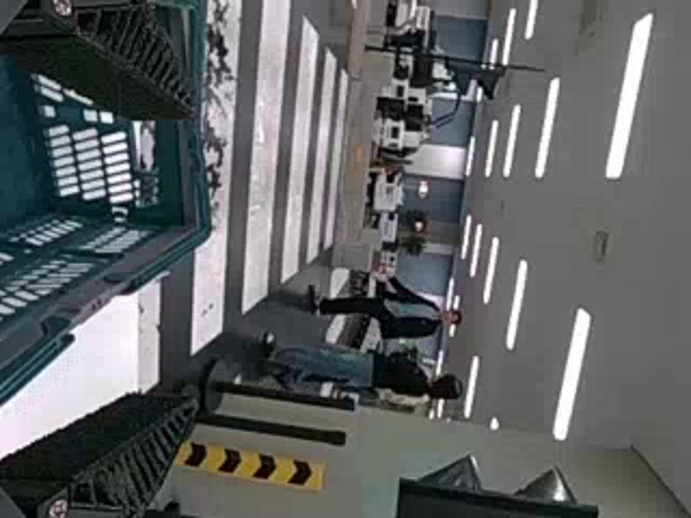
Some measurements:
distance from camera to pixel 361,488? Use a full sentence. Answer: The camera is separated from pixel 361,488 by 2.40 m.
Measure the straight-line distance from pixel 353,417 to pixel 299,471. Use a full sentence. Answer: The straight-line distance between pixel 353,417 and pixel 299,471 is 0.66 m.
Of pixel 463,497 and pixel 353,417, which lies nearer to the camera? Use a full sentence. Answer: Between pixel 463,497 and pixel 353,417, the lens is nearest to pixel 463,497.
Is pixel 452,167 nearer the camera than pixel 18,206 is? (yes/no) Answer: No
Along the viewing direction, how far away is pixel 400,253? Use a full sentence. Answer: The camera depth at pixel 400,253 is 12.58 m.
